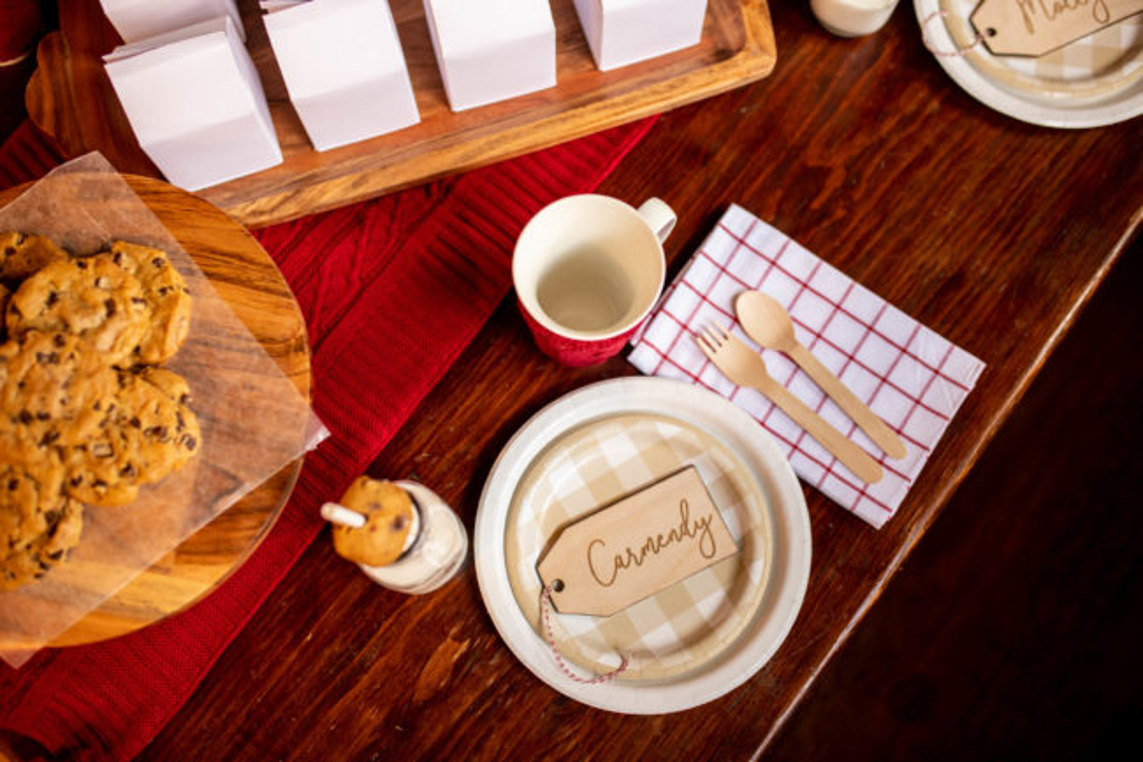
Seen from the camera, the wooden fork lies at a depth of 0.65 m.
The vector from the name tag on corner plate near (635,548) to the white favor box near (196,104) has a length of 0.40 m.
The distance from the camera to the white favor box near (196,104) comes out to 0.61 m.
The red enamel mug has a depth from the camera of 0.64 m.
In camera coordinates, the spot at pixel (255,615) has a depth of 0.65 m.
